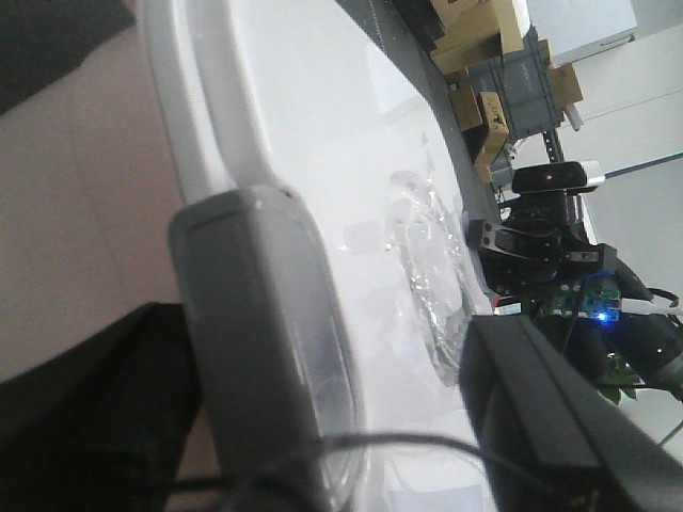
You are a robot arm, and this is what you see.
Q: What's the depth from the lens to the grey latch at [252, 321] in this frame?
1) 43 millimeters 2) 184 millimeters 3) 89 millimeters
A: 3
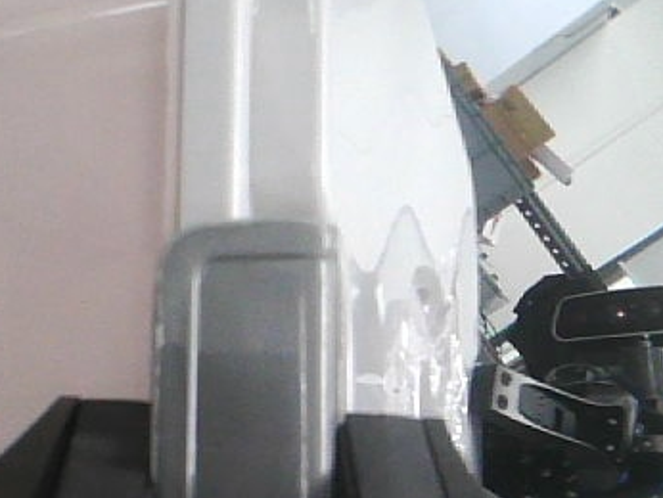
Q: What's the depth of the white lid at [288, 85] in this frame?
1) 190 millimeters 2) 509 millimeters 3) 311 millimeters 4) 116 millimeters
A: 4
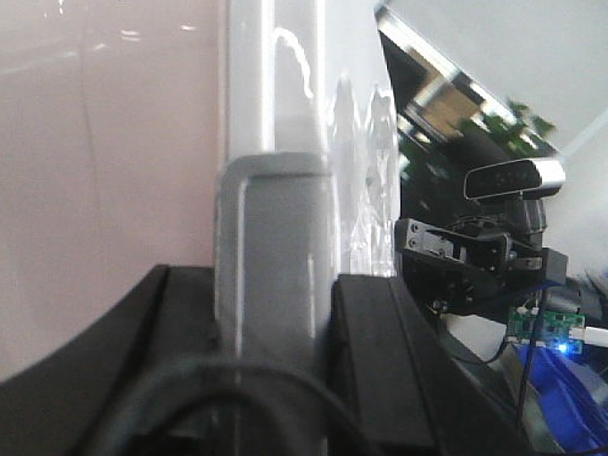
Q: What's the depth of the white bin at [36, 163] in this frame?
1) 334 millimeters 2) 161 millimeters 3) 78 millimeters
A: 2
